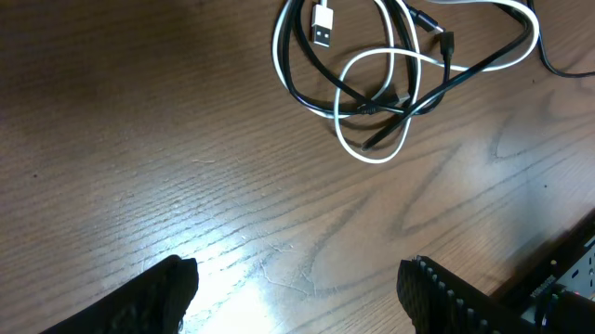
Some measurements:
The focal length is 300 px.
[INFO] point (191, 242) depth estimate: 19 centimeters
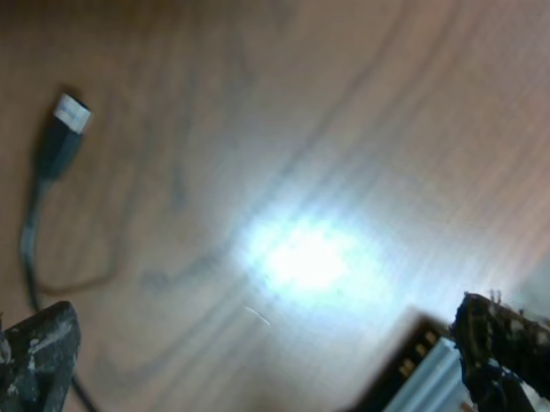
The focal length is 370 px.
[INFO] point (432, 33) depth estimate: 21 centimeters
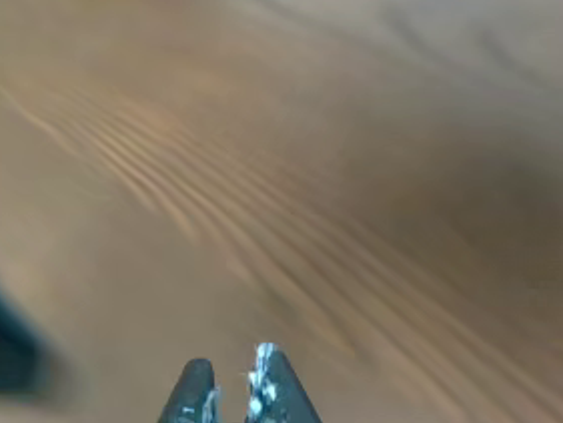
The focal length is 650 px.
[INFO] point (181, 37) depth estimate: 67 centimeters
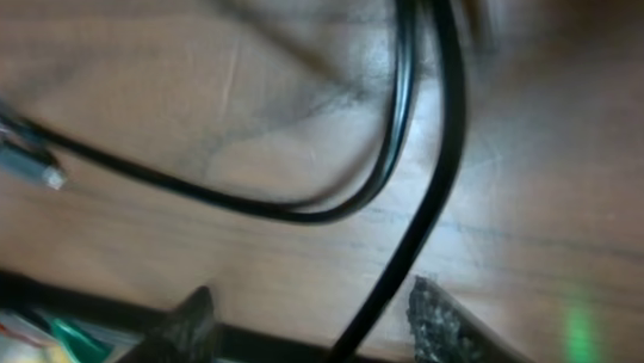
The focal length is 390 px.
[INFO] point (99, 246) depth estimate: 21 centimeters
